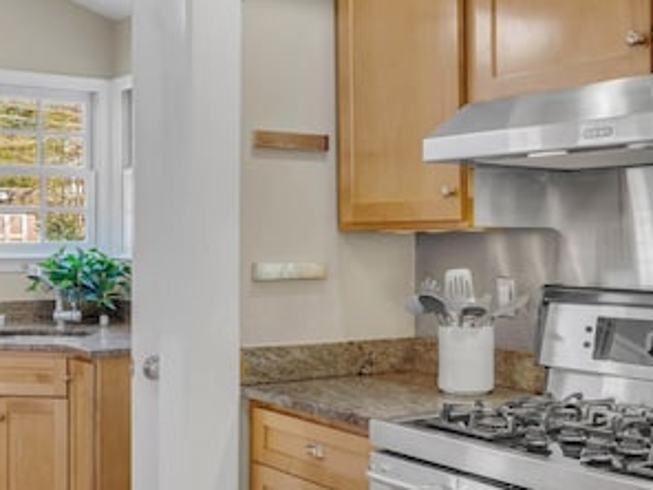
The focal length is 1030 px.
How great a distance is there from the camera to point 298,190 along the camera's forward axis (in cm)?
297

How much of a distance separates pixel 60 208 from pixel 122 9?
102 cm

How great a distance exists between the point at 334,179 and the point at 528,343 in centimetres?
74

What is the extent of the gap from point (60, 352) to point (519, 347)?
6.20 feet

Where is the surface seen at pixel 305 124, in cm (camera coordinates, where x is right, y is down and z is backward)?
(-6, -35, -298)

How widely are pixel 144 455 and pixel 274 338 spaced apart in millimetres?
531

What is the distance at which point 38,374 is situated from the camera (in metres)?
3.97

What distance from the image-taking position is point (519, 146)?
2.26m

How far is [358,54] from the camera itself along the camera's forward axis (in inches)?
116

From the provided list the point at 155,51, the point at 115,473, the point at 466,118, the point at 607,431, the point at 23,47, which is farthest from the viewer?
the point at 23,47

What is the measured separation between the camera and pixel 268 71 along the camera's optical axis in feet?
9.55

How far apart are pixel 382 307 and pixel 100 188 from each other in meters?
2.45

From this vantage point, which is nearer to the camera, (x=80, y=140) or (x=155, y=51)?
(x=155, y=51)

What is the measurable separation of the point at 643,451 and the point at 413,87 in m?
1.23

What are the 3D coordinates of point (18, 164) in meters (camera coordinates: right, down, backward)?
(-1.49, -0.39, -4.99)

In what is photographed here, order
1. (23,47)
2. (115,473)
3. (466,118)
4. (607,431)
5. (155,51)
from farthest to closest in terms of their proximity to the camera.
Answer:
1. (23,47)
2. (115,473)
3. (155,51)
4. (466,118)
5. (607,431)

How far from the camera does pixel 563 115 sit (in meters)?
2.20

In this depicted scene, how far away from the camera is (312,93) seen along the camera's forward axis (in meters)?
3.00

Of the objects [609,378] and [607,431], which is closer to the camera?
[607,431]

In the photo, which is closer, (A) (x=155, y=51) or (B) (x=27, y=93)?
(A) (x=155, y=51)

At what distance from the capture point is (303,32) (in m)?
2.97

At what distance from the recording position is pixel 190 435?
109 inches

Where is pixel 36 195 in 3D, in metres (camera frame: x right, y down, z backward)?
(-1.43, -0.24, -5.06)
